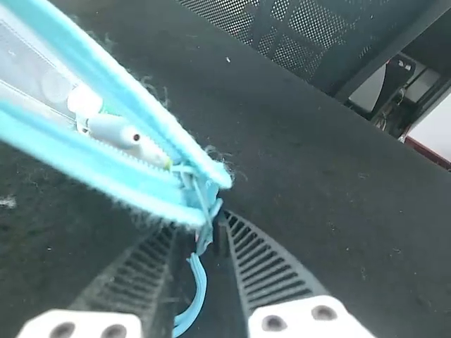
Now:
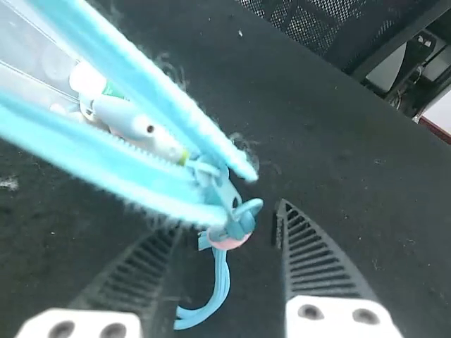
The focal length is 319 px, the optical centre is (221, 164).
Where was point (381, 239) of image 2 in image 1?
[368, 249]
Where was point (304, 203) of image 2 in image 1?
[293, 216]
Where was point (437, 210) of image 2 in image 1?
[420, 220]
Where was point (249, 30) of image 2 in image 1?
[236, 57]
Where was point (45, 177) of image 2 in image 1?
[42, 195]
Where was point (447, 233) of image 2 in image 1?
[432, 242]
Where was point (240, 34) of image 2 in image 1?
[228, 60]
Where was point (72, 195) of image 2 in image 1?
[68, 212]
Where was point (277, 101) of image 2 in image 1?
[264, 121]
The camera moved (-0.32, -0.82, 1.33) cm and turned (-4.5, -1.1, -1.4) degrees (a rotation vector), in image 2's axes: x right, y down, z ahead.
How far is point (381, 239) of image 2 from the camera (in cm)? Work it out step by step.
Match in image 1: (368, 249)
Lens distortion: small
With the camera's turn undone = (368, 249) rotated by (4.5, 1.1, 1.4) degrees = (371, 227)
Disparity in y = 227 - 239 = -12 px
Pixels from centre = 227 - 164 = 63 px
Depth = (focal length * move down - pixels from centre * move ahead) / disparity = (319 * (-0.82) - 63 * 1.33) / (-12) = (-261.58 - 83.79) / (-12) = -345.37 / (-12) = 28.8 cm
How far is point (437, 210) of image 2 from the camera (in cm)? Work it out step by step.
Match in image 1: (420, 220)
Lens distortion: small
With the camera's turn undone = (420, 220) rotated by (4.5, 1.1, 1.4) degrees = (425, 200)
Disparity in x = 425 - 437 = -12 px
Pixels from centre = 425 - 221 = 204 px
Depth = (focal length * move right - pixels from centre * move ahead) / disparity = (319 * (-0.32) - 204 * 1.33) / (-12) = (-102.08 - 271.32) / (-12) = -373.4 / (-12) = 31.1 cm
